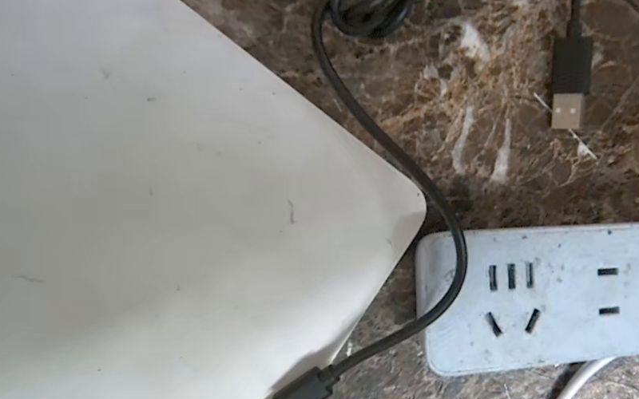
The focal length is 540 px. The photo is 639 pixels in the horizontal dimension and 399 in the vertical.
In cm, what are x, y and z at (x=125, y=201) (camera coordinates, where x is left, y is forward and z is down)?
(5.4, 18.5, 0.1)

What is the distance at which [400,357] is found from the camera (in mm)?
194

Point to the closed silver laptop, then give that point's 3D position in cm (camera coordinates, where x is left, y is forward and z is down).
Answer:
(3, 235), at (8.5, 18.6, 1.0)

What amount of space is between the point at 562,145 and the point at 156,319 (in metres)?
0.151

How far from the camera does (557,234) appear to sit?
0.542ft

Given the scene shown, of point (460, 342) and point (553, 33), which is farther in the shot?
point (553, 33)

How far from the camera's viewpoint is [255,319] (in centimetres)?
18.3

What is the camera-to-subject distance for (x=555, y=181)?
19.3 centimetres

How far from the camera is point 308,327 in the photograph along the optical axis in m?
0.182

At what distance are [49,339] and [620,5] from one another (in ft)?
0.738

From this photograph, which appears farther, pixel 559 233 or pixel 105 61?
pixel 105 61

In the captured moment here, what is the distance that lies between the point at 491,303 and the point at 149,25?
0.133 metres

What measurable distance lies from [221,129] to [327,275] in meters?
0.054

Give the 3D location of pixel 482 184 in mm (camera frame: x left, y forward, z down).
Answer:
(-61, 195, -5)

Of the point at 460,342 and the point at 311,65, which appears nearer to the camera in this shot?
the point at 460,342

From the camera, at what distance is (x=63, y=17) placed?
18.8 cm

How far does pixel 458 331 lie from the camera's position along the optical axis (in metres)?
0.166

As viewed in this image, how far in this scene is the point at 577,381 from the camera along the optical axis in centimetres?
18.7
